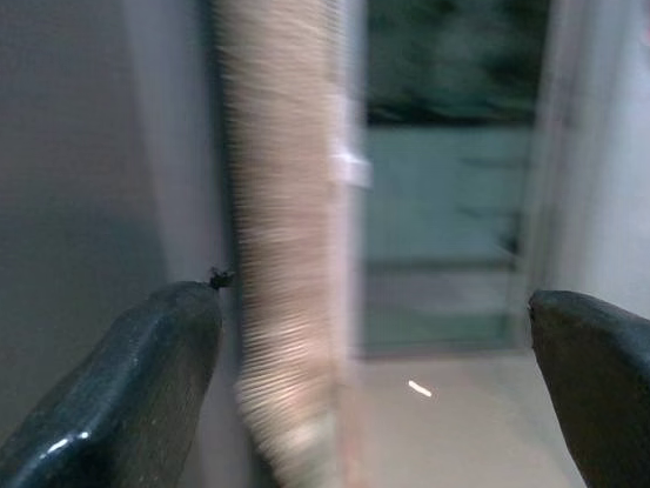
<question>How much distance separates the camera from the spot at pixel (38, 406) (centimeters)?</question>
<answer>6.2</answer>
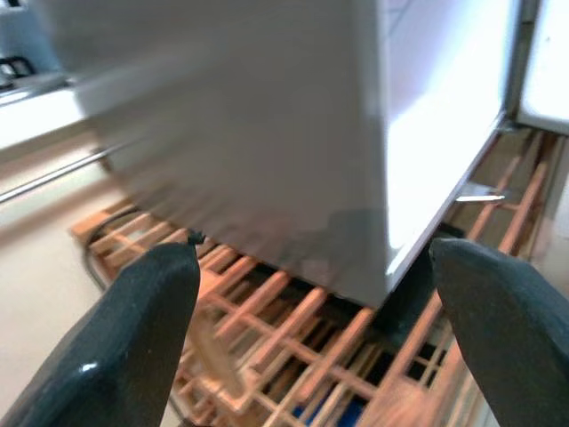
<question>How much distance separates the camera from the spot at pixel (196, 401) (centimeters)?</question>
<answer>74.7</answer>
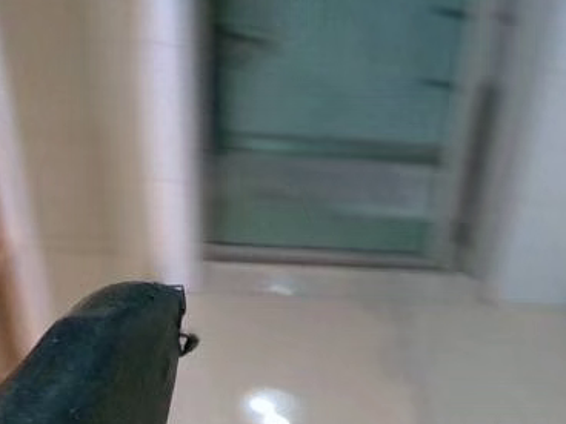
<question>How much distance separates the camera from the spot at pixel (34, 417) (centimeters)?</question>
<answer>6.3</answer>
